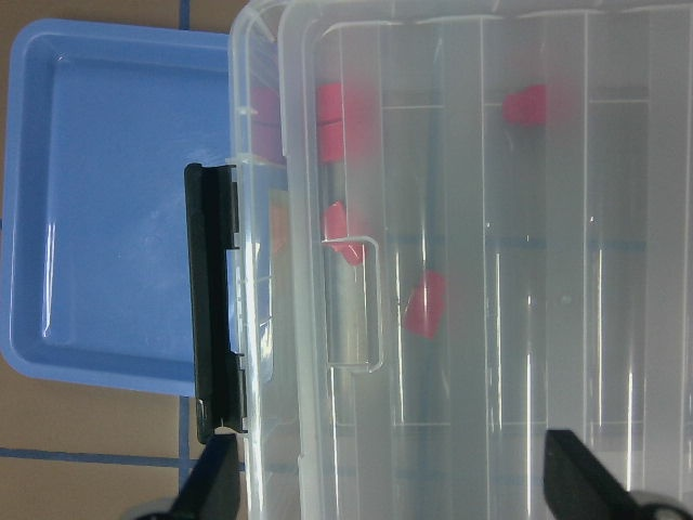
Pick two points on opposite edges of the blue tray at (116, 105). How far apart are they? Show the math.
True size: about 33.4 cm
Opposite edges: (98, 383), (126, 26)
Apparent size = sqrt((126 - 98)^2 + (383 - 26)^2) = 358 px
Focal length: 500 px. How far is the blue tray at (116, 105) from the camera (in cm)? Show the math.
Depth = focal length * true size / apparent size = 500 * 33.4 / 358 = 46.6 cm
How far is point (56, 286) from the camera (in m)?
0.494
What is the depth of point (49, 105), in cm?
47.5
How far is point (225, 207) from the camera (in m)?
0.313
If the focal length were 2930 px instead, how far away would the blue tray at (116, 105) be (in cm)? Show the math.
Depth = focal length * true size / apparent size = 2930 * 33.4 / 358 = 273.4 cm
